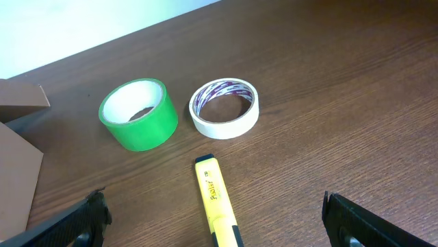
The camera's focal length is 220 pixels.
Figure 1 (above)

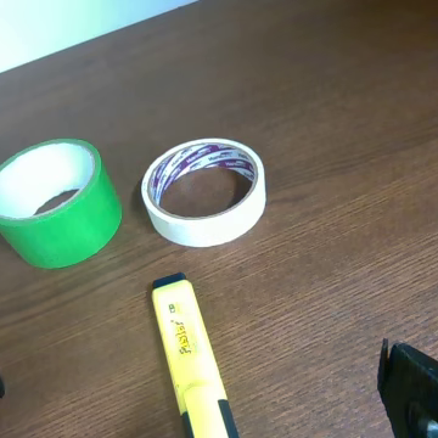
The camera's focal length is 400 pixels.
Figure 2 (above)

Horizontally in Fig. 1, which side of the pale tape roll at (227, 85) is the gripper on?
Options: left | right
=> left
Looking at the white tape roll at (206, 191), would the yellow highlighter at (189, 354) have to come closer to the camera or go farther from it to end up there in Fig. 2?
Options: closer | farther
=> farther
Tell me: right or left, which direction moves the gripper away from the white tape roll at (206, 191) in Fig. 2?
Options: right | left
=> left
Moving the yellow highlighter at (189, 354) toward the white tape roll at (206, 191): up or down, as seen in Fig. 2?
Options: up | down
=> up
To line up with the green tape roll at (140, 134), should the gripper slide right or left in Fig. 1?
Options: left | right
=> left
